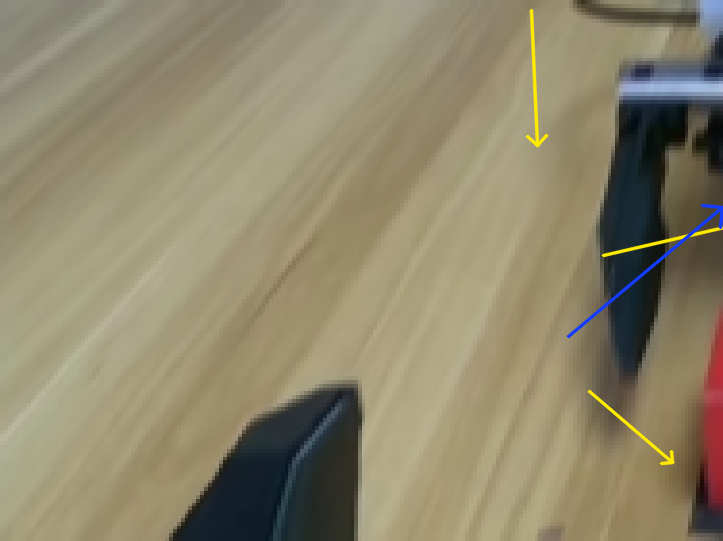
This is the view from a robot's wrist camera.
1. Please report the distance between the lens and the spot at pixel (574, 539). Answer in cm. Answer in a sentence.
The spot at pixel (574, 539) has a depth from the camera of 26.1 cm.
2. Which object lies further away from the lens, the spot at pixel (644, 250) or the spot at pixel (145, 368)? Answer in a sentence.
Of the spot at pixel (644, 250) and the spot at pixel (145, 368), the more remote from the camera is the spot at pixel (145, 368).
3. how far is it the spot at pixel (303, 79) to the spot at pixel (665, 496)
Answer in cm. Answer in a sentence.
The vector from the spot at pixel (303, 79) to the spot at pixel (665, 496) has a length of 33.2 cm.
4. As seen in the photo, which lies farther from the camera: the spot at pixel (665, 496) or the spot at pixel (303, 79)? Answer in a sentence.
Ranking the spot at pixel (665, 496) and the spot at pixel (303, 79) by depth, the farther comes out as the spot at pixel (303, 79).
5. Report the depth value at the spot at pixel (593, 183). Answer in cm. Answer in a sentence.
The image puts the spot at pixel (593, 183) at a depth of 40.1 cm.
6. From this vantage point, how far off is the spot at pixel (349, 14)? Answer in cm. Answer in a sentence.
The distance between the lens and the spot at pixel (349, 14) is 60.0 cm.
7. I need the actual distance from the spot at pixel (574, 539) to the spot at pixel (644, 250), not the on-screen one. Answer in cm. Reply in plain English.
Straight-line distance, the spot at pixel (574, 539) to the spot at pixel (644, 250): 7.8 cm.
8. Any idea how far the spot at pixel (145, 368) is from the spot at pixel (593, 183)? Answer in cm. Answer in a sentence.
The segment joining the spot at pixel (145, 368) and the spot at pixel (593, 183) has a length of 17.6 cm.
